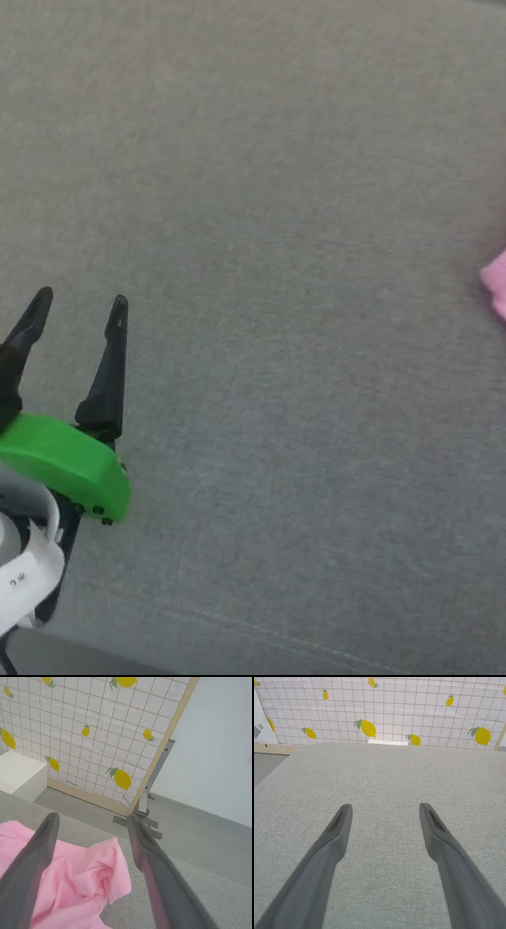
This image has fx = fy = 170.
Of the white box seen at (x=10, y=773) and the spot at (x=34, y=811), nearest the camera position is the spot at (x=34, y=811).
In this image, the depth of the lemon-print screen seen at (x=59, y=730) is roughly 676 mm.
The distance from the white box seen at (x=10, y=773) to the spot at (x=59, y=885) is 662 mm.
